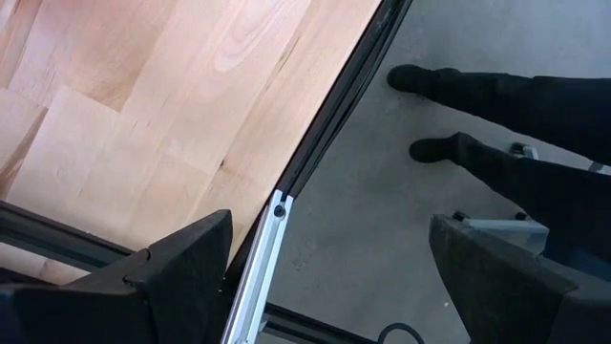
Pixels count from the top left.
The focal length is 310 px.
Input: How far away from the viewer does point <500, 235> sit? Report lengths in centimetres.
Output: around 144.6 cm
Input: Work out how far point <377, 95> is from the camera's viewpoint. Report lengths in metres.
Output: around 1.164 m
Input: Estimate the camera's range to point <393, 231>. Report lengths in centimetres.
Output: around 132.8 cm
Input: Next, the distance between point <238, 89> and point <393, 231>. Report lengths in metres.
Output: around 1.191 m
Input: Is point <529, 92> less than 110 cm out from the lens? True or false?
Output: true
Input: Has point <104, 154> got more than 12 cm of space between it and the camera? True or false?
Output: true
